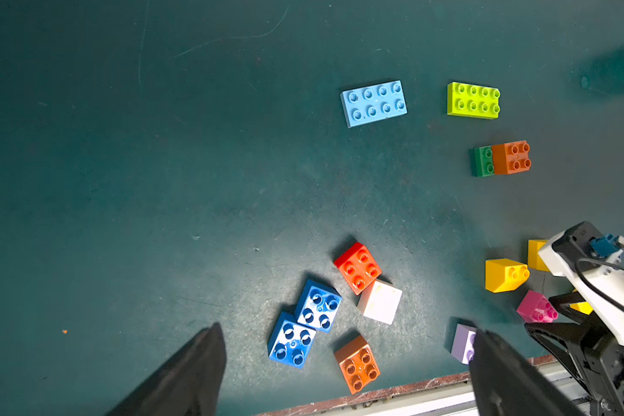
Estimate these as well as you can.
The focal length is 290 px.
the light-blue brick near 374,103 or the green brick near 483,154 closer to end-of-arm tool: light-blue brick
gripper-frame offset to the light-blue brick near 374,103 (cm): right: 2.5, then up: 3.0, then forward: 21.9
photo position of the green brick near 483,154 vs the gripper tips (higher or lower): higher
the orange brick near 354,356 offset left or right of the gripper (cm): right: 0.5
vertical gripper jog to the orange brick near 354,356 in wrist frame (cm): down: 16.4
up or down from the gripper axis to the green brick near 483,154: down
